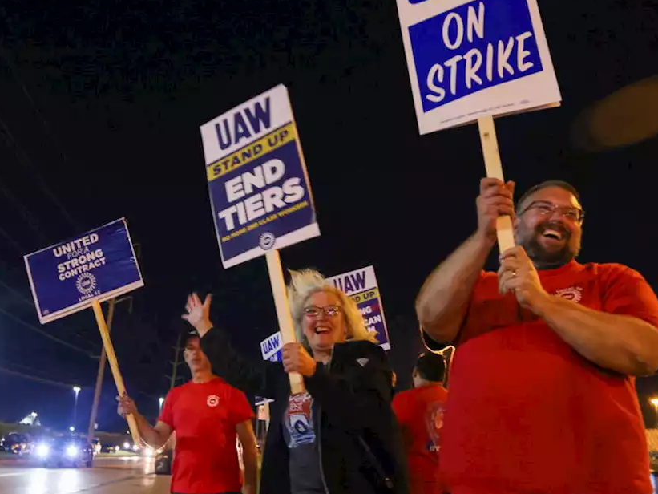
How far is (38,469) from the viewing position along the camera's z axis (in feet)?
92.4

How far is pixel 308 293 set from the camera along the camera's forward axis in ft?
14.5

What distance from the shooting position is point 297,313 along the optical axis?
14.6 feet

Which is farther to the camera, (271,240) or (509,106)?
(271,240)

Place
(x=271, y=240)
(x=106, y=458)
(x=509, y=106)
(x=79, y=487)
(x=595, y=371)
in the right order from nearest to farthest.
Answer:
(x=595, y=371)
(x=509, y=106)
(x=271, y=240)
(x=79, y=487)
(x=106, y=458)

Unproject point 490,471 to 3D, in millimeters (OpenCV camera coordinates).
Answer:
(503, 696, 2161)

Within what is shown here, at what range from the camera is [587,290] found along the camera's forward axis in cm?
250

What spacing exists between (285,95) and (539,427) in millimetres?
2857

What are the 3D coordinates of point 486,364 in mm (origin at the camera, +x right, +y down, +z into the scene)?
(529, 394, 2333)

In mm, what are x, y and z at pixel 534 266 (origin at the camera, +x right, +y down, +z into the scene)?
(734, 70, 2489)

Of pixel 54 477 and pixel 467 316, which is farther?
pixel 54 477

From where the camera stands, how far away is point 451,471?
2313 millimetres

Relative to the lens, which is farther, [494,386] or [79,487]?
[79,487]

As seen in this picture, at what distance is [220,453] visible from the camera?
16.4 ft

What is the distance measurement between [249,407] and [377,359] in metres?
1.93

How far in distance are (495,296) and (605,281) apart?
395 millimetres

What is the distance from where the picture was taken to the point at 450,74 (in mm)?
3025

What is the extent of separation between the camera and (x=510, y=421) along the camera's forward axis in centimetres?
217

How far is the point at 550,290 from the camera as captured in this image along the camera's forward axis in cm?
253

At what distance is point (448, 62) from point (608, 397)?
1.60 metres

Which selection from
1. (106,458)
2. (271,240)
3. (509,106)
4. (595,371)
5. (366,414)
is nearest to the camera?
(595,371)

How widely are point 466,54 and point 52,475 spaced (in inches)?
953

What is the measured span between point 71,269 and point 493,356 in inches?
206
